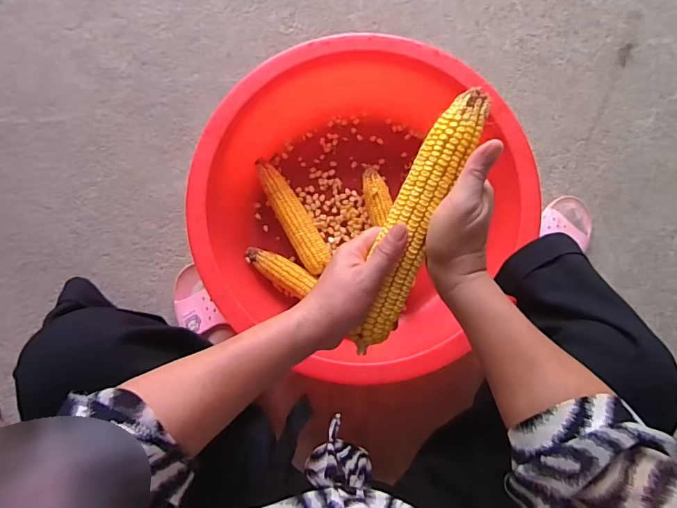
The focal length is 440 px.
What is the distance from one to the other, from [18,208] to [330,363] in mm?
652

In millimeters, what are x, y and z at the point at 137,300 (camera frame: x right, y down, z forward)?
(-362, 84, 787)

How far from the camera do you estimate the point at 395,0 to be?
0.836m

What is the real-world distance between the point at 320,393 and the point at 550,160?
602 millimetres

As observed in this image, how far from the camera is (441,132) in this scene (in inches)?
14.37

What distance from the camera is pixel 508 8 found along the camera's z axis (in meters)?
0.824

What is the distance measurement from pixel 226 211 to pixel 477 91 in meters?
0.469

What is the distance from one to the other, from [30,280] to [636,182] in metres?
1.118

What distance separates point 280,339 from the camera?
0.355 metres

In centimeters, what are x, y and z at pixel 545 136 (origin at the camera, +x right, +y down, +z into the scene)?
(38.3, -21.8, 80.9)

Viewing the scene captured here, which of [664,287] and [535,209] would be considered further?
[664,287]

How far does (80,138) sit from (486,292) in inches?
31.76

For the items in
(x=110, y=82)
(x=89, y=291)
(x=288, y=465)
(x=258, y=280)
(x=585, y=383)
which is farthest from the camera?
(x=110, y=82)

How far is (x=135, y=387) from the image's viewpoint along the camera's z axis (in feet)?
1.071

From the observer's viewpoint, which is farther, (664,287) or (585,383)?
(664,287)

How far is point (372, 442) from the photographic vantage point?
2.506 ft

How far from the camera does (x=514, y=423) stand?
12.88 inches

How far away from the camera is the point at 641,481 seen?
0.903 ft

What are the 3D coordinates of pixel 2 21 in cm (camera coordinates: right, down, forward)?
(-65.1, -44.9, 84.6)

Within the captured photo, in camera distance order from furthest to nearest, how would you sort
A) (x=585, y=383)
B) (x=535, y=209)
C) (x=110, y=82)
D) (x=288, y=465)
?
(x=110, y=82) → (x=535, y=209) → (x=288, y=465) → (x=585, y=383)

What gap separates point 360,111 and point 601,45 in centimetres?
47.1

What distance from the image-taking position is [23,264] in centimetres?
79.6
